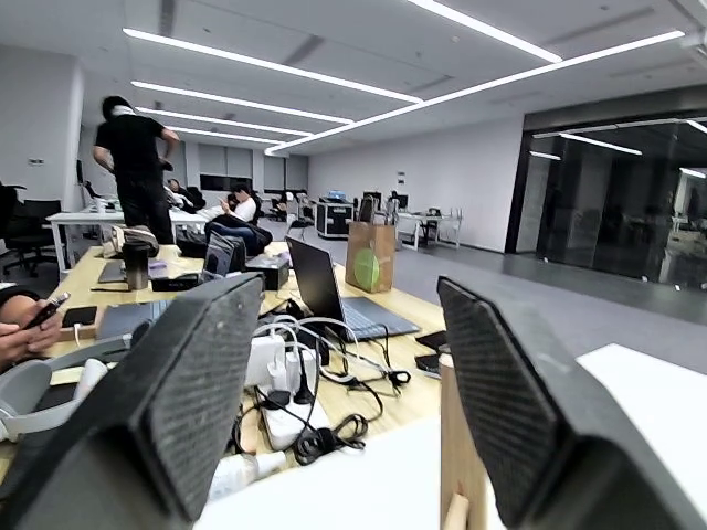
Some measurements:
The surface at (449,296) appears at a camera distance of 8.9 centimetres.
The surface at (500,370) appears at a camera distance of 6.4 centimetres.
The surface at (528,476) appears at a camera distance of 5.6 centimetres.
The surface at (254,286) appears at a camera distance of 9.3 centimetres.
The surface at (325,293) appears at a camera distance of 86.3 centimetres.
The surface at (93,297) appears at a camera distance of 108.6 centimetres.
